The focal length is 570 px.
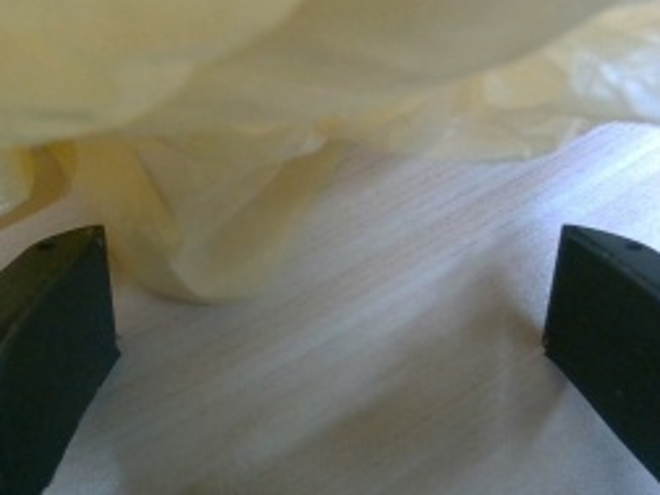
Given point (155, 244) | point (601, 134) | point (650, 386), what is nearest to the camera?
point (650, 386)

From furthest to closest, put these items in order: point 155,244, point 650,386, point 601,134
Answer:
point 601,134 > point 155,244 > point 650,386

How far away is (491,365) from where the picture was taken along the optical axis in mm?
111

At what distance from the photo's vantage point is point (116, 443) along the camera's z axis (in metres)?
0.098

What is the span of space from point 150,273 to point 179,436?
2.9 cm

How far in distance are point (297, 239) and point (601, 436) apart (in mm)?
63

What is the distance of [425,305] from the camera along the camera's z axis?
0.380 ft

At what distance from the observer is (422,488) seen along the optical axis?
0.100 meters

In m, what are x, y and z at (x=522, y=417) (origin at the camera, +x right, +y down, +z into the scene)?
(0.034, 0.030, 0.107)

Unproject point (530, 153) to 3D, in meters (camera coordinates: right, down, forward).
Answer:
(0.040, -0.019, 0.119)

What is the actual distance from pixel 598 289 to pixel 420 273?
40 millimetres

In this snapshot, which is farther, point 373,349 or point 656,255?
point 373,349

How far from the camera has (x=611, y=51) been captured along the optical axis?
0.136 metres

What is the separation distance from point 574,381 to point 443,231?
0.125 feet

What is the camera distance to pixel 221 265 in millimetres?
98

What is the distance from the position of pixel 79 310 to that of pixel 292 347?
0.042m

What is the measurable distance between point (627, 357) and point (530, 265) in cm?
4.2

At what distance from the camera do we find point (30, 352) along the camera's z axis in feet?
0.220

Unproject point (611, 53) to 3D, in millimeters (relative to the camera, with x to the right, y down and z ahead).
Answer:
(64, -45, 135)

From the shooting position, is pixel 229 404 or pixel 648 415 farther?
pixel 229 404

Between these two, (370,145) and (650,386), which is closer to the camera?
(650,386)

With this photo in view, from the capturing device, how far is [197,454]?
98 mm

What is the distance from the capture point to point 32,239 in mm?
97
